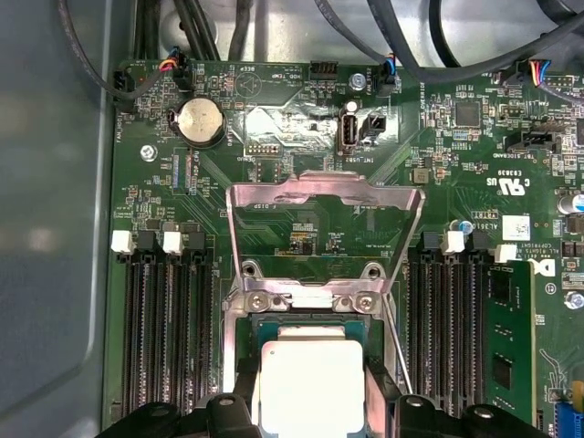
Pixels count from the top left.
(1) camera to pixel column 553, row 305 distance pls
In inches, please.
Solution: About 6 in from the camera.
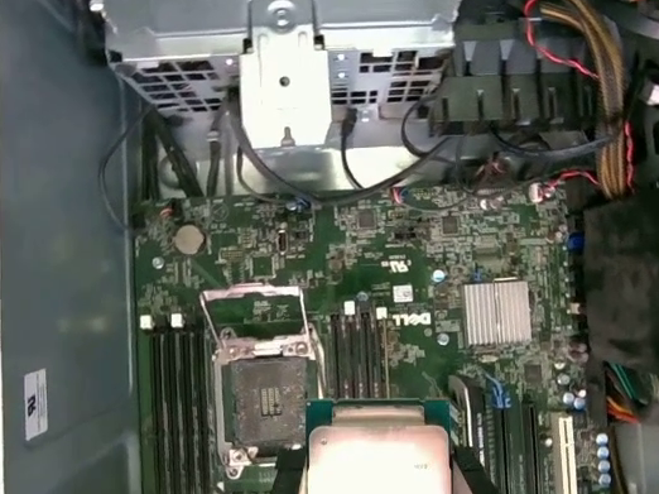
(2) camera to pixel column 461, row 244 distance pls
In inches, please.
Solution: About 14 in from the camera.
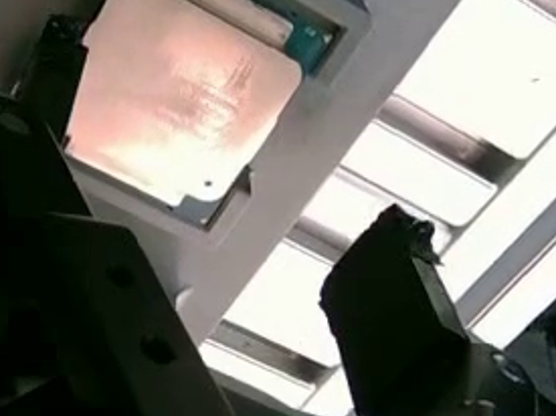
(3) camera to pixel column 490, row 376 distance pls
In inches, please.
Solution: About 5 in from the camera.
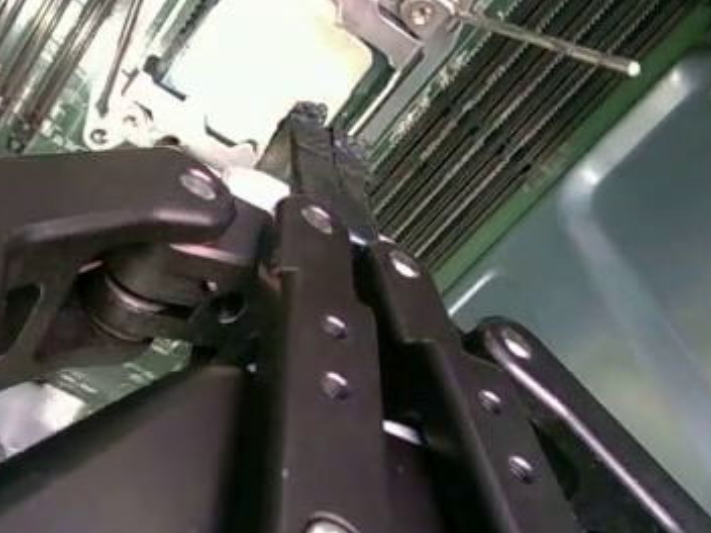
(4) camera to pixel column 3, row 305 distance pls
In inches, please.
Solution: About 3 in from the camera.
